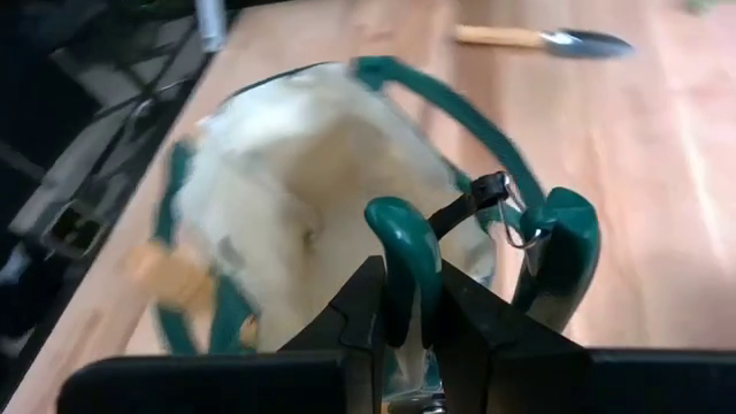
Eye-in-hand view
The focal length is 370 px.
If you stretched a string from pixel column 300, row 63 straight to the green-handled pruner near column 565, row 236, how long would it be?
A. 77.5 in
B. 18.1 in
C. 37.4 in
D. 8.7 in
B
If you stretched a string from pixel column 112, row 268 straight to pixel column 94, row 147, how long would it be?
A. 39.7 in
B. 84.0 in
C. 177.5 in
B
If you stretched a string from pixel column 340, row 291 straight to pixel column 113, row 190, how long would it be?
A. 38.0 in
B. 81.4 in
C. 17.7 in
C
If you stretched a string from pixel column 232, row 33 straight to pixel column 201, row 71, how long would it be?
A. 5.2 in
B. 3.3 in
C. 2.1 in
B
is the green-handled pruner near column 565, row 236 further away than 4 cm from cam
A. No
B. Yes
B
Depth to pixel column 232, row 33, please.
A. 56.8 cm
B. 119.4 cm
A
